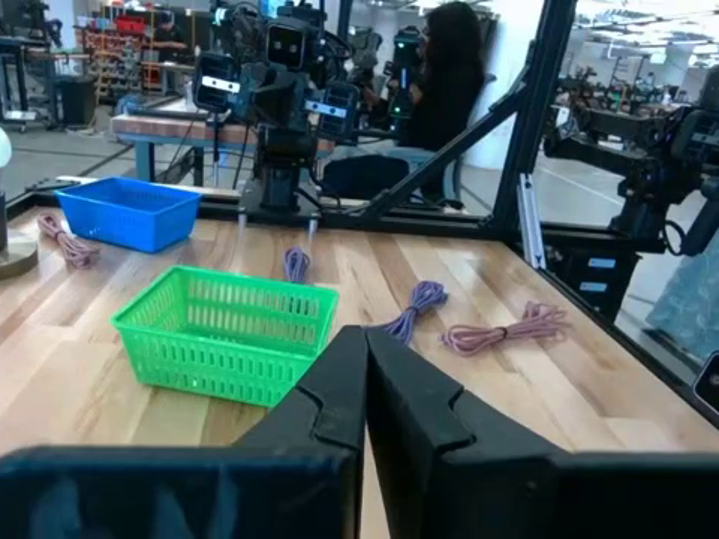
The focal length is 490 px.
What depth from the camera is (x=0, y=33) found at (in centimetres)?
412.1

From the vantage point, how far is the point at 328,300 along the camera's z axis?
38.9 centimetres

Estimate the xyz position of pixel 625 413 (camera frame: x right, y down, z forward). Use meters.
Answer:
(0.217, 0.119, 0.413)

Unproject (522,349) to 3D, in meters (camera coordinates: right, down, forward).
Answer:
(0.158, 0.079, 0.490)

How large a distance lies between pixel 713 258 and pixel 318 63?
261.5 centimetres

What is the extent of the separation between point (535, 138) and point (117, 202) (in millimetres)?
622

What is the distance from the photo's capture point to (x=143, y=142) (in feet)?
5.725

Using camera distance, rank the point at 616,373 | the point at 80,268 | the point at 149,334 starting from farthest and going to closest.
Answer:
the point at 80,268 > the point at 616,373 > the point at 149,334

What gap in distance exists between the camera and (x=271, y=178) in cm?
73.2

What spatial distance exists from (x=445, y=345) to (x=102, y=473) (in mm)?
461

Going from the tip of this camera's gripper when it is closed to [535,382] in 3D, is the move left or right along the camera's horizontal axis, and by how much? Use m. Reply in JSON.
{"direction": "right", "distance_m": 0.153}

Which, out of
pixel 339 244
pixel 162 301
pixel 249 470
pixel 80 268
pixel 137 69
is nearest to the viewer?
pixel 249 470

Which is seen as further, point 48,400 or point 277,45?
point 277,45

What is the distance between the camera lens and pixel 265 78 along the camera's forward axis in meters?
0.539

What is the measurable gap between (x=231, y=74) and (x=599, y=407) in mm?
503

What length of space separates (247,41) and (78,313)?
0.386 metres

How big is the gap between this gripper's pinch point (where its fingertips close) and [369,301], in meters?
0.435

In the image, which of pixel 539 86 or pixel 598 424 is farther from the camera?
pixel 539 86

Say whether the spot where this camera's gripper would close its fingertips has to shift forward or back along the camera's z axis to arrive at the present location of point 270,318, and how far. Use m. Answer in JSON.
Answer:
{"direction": "forward", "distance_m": 0.302}

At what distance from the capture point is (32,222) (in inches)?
24.82

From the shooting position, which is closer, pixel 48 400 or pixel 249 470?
pixel 249 470

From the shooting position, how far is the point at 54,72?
4.183 metres

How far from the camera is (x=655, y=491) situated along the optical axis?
3.7 cm

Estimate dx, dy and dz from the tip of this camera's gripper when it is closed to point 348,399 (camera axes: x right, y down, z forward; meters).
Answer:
(-0.003, -0.001, -0.038)

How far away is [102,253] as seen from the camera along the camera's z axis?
1.858ft

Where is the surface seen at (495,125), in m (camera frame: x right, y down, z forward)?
(0.198, -0.214, 0.737)

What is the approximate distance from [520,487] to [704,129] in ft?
2.913
